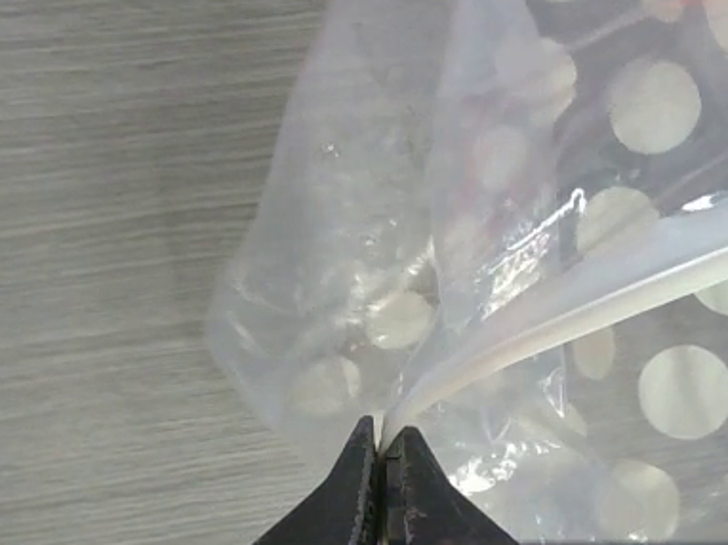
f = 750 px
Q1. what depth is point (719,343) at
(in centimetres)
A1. The camera is 33.7 cm from point (719,343).

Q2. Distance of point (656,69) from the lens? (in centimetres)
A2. Around 32.0 cm.

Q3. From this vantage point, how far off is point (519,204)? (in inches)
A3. The camera is 12.4 in from point (519,204).

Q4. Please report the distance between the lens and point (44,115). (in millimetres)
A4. Roughly 306 mm from the viewpoint.

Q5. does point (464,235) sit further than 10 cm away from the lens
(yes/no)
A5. Yes.

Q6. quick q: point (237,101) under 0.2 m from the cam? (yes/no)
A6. No.

